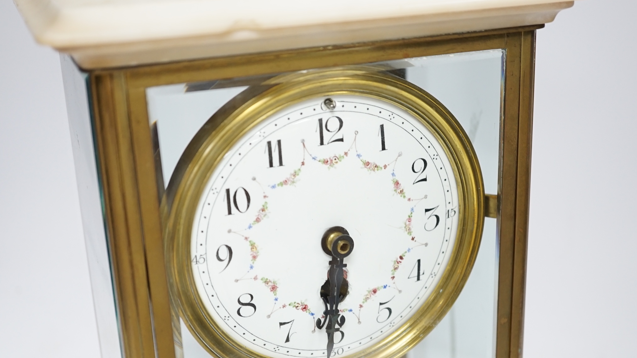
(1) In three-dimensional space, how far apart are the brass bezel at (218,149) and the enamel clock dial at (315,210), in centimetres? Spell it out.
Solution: Four centimetres.
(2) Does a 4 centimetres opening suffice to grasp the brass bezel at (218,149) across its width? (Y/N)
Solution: N.
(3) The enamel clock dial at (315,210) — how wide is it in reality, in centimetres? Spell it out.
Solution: Nine centimetres.
